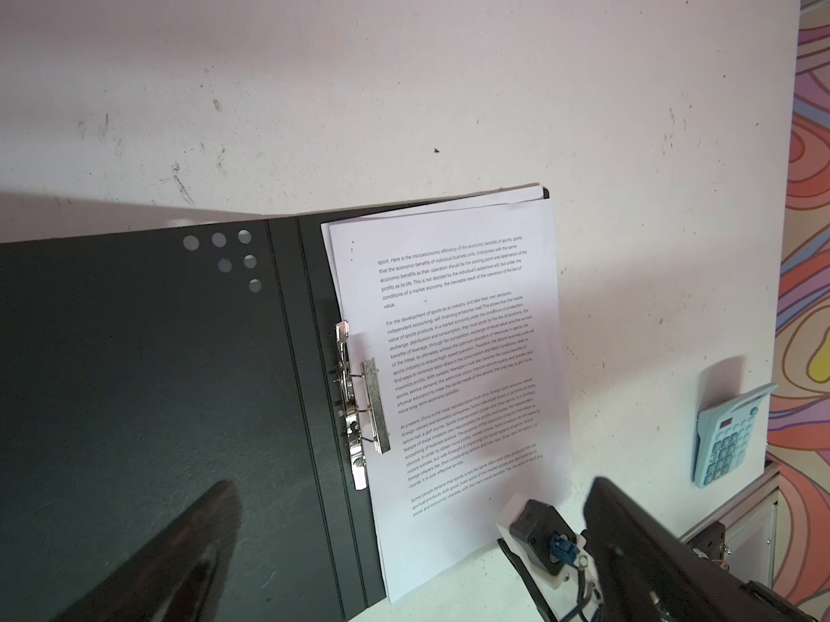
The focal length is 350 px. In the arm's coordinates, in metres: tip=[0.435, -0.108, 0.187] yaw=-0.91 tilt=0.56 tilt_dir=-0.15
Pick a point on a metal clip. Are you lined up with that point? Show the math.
Metal clip: pixel (377, 407)
Where the gripper would land: (300, 361)
Gap right in the image ≈ 0.050 m
Gap up in the image ≈ -0.033 m
Image right, in the arm's axes = (cos(yaw), sin(yaw)) = (cos(-0.91), sin(-0.91)) = (0.614, -0.790)
Image up, in the arm's axes = (-sin(yaw), cos(yaw)) = (0.790, 0.614)
Move = gap right · image right + gap up · image up = 0.050 · (0.614, -0.790) + (-0.033) · (0.790, 0.614) = (0.005, -0.060) m
Target = tip + move = (0.435, -0.108) + (0.005, -0.060) = (0.440, -0.168) m
Distance to move = √(0.005² + (-0.060)²) = 0.060 m
Lined up (within 0.02 m)? 0.060 ≥ 0.02, so no
